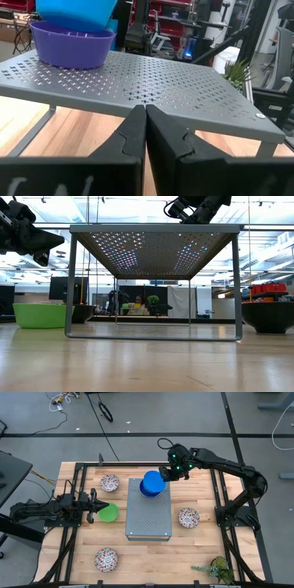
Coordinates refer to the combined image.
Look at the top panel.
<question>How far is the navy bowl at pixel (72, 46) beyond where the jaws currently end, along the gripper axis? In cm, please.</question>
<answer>About 15.9 cm.</answer>
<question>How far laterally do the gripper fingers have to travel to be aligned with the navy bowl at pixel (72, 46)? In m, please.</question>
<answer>0.076 m to the left.</answer>
